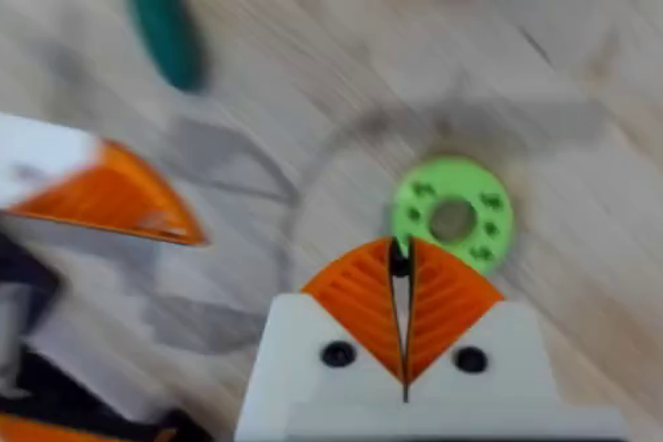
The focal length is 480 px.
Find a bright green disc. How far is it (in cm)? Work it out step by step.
Location: (453, 211)
Opposite edges: (395, 195), (512, 225)
Size in the image = sqrt((512 - 395)^2 + (225 - 195)^2) = 121 px
Real size ≈ 8.8 cm
Distance from the camera = focal length * real size / size in the image = 480 * 8.8 / 121 = 34.9 cm
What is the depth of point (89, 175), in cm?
20.4
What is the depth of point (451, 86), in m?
0.354
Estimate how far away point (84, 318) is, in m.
0.400
